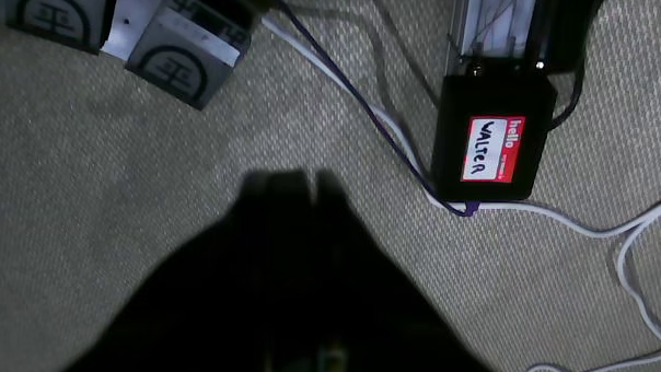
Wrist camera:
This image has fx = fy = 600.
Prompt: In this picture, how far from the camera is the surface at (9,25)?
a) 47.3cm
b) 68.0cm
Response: a

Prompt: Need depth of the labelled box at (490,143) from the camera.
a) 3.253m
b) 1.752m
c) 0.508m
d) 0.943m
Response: c

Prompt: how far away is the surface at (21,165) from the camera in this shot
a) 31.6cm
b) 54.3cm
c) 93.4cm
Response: b

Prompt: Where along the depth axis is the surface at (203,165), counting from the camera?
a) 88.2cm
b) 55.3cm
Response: b

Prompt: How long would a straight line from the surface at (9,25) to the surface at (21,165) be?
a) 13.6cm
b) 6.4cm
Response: a

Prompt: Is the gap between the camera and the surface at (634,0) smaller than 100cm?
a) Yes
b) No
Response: a

